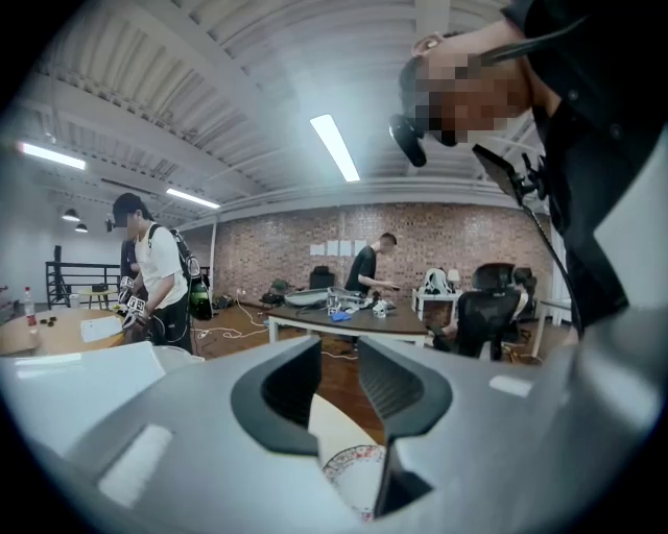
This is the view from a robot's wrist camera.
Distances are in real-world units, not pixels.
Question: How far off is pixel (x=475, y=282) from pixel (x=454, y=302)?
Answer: 1.78 metres

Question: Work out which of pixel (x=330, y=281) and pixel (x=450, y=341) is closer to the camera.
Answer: Pixel (x=450, y=341)

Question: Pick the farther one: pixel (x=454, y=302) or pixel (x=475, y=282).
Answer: Pixel (x=454, y=302)

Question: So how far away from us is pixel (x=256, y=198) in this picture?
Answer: 3.01 metres

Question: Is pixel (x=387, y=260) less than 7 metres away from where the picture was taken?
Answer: Yep

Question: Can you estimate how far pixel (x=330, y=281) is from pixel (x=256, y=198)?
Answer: 2.32 metres

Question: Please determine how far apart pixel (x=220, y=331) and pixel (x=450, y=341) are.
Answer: 2.88 metres

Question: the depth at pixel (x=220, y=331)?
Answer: 2.02 metres

